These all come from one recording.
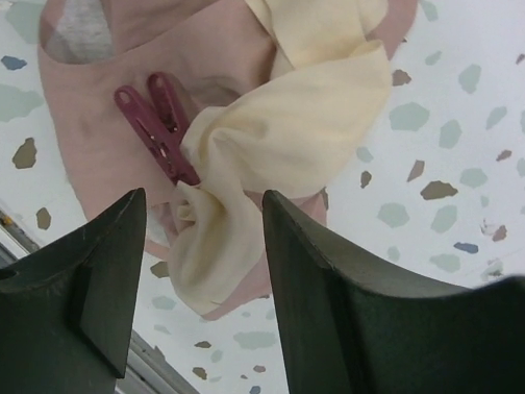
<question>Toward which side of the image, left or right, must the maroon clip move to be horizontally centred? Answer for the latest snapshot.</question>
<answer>Right</answer>
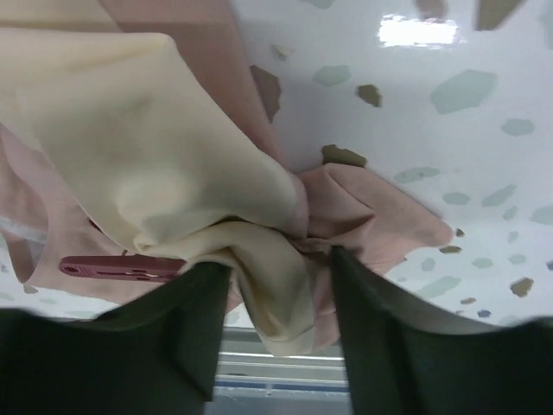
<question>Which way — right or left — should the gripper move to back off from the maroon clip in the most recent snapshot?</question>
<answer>Right</answer>
